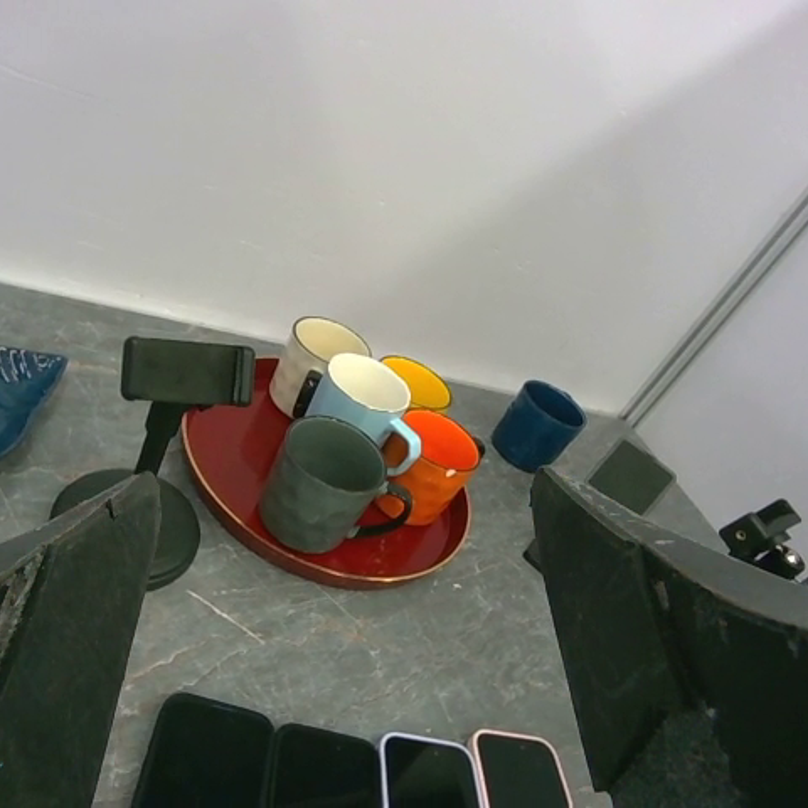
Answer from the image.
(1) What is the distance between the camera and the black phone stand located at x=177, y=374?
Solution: 379 mm
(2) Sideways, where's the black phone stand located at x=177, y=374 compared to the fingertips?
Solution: left: 99 mm
